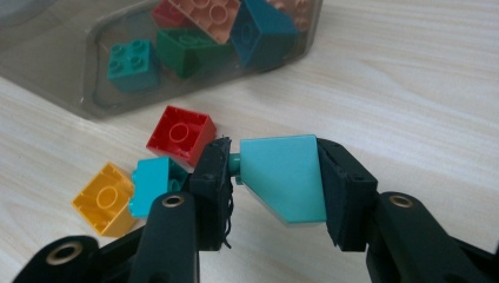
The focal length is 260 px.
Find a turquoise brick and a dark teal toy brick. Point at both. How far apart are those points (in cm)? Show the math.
Turquoise brick: at (275, 162), depth: about 9.8 cm
Dark teal toy brick: at (134, 65), depth: about 15.4 cm
Difference across the image: about 9.6 cm
Depth difference = 15.4 - 9.8 = 5.6 cm
Straight-line distance = sqrt(difference across the image^2 + depth difference^2) = sqrt(9.6^2 + 5.6^2) = 11.1 cm
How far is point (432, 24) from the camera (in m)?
0.193
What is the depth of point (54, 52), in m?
0.131
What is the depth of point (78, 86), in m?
0.158
